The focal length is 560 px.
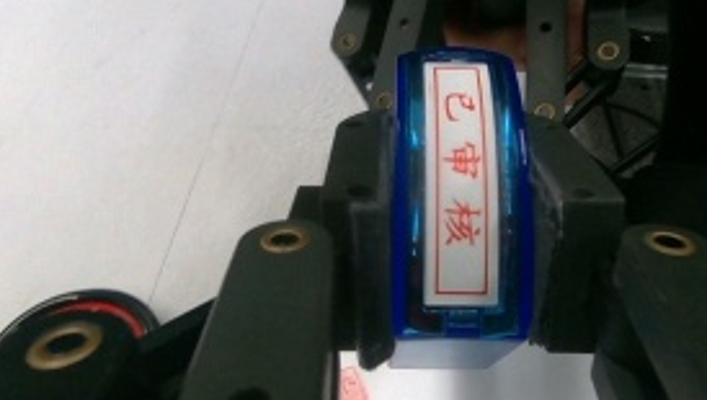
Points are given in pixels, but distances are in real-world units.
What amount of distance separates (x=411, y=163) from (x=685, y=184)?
24.4 cm

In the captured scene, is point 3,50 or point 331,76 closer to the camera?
point 331,76

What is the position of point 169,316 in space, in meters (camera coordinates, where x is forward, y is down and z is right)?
(0.242, 0.049, -0.077)

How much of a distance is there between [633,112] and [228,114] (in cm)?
104.4

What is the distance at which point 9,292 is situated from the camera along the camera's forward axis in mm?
255

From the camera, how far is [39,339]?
2.62 inches

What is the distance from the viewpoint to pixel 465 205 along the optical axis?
9.8cm

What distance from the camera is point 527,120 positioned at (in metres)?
0.111

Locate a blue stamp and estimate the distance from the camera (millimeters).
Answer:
(463, 192), 98 millimeters

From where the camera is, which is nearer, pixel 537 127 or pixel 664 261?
pixel 664 261

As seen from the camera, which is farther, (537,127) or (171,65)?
(171,65)

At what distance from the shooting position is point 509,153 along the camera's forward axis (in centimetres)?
10.0

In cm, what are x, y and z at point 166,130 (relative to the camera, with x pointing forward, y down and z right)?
(31.5, -3.8, -10.1)

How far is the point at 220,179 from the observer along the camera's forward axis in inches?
11.39

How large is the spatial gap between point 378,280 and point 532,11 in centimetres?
9.4

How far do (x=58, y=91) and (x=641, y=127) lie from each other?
1.084 metres

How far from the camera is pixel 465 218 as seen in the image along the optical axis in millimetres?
97

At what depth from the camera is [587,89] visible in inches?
5.82
